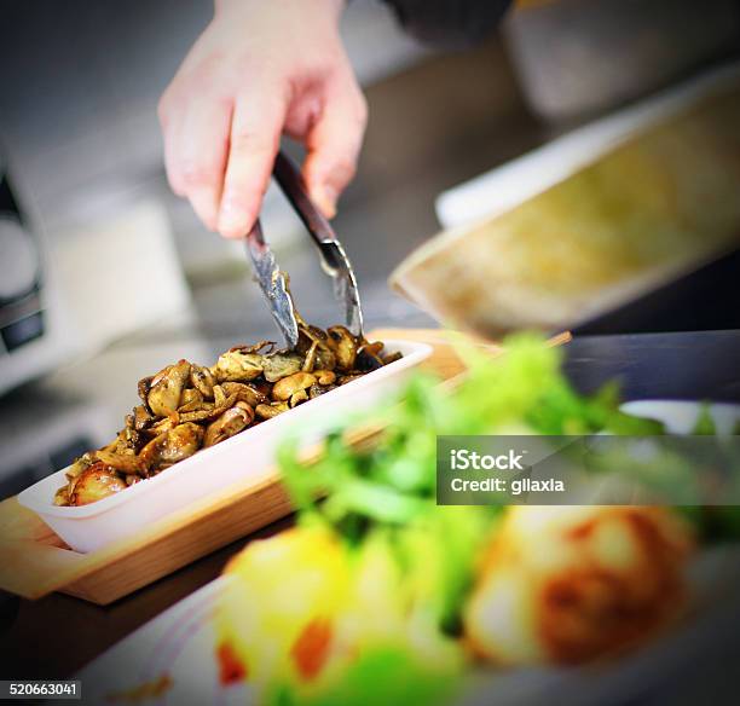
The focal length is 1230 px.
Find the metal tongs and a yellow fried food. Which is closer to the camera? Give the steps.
Metal tongs: at (327, 258), depth ≈ 72.7 cm
Yellow fried food: at (576, 582), depth ≈ 46.7 cm
Comparison: 46.7 < 72.7
Answer: yellow fried food
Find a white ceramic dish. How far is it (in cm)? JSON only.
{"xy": [214, 461], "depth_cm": 61.7}
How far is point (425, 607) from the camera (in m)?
0.485
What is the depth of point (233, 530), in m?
0.610
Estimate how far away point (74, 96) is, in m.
0.848
